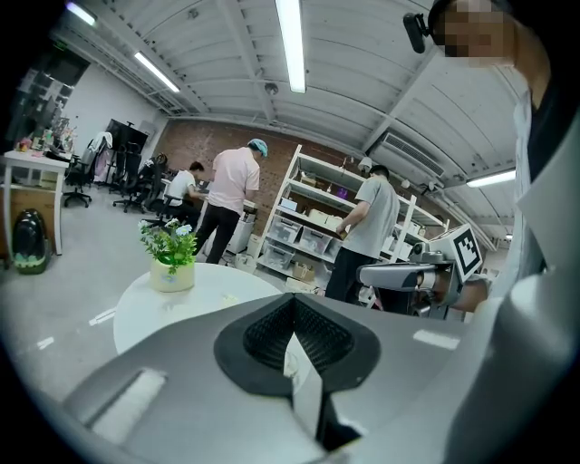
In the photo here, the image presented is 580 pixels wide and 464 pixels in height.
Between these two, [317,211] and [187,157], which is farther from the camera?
[187,157]

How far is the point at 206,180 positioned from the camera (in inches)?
107.83

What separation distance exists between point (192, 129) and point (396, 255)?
5520 millimetres

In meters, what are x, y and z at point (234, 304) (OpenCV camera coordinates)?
(-0.167, 0.219, 0.341)

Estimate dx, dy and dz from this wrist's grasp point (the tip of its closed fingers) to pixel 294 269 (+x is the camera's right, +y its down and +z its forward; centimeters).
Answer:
(0.4, 59.0, 189.8)

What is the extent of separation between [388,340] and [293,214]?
6.265ft

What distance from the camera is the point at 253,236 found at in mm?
2631

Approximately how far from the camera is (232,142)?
8.936ft

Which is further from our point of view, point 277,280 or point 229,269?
point 277,280

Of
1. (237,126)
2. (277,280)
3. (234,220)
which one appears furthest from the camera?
(237,126)

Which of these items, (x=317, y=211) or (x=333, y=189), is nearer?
(x=317, y=211)

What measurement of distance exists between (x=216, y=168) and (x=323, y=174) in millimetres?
1699

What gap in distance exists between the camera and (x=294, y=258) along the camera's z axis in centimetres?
233.4

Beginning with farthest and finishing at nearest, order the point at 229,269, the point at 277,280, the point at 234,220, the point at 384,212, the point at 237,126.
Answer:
1. the point at 237,126
2. the point at 277,280
3. the point at 234,220
4. the point at 384,212
5. the point at 229,269

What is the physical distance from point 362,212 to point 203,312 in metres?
1.061

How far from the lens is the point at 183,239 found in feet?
0.882

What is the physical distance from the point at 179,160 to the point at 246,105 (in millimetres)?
2217

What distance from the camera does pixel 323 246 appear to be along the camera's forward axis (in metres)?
1.823

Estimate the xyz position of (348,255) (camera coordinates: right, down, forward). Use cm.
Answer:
(41.6, 21.3, 98.1)

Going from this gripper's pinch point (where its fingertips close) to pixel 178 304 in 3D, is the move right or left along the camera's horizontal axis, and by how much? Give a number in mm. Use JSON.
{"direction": "left", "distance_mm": 286}

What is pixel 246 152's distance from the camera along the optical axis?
44.73 inches

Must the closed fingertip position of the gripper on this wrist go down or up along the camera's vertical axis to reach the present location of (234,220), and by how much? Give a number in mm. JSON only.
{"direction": "up", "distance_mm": 114}

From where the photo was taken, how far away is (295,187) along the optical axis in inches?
83.19

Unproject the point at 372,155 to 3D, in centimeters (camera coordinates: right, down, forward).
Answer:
(155.3, -140.1, 227.5)

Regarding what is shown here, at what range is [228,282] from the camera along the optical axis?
1.414 feet

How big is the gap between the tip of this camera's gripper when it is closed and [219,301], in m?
0.340

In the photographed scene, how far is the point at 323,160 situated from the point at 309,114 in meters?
1.004
